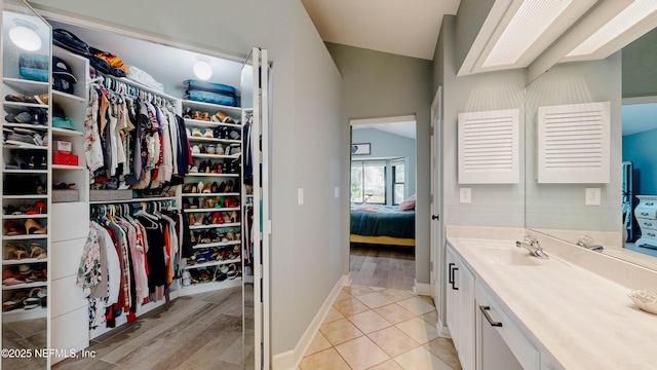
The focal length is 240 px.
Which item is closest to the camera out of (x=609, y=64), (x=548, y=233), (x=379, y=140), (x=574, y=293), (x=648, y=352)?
(x=648, y=352)

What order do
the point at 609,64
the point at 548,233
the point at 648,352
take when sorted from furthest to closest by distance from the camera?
the point at 548,233
the point at 609,64
the point at 648,352

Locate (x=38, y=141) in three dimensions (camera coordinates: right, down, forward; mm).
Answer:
(-1785, -269, 1451)

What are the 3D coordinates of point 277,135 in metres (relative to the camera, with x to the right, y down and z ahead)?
(-0.35, -0.34, 1.61)

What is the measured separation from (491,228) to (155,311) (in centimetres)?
329

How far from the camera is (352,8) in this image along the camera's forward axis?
223 cm

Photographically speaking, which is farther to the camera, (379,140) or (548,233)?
(379,140)

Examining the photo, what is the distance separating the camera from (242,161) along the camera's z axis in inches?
65.7

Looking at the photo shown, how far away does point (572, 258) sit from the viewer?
1.35m

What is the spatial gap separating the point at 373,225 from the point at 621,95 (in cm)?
378

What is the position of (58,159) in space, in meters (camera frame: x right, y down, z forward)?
(-2.04, -0.19, 1.78)

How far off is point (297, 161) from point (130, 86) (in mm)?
2055

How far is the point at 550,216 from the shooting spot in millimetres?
1623

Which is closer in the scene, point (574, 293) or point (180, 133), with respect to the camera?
point (574, 293)

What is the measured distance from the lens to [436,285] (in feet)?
7.80

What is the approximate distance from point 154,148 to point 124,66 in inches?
32.6

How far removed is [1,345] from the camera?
3.88 ft

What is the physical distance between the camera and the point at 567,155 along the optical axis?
1535 mm

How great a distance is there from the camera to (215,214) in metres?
2.98

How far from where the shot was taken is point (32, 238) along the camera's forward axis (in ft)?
4.66

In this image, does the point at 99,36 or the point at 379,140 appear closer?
the point at 99,36

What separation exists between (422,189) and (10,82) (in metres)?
3.32

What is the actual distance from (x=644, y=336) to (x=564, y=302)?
0.21 meters
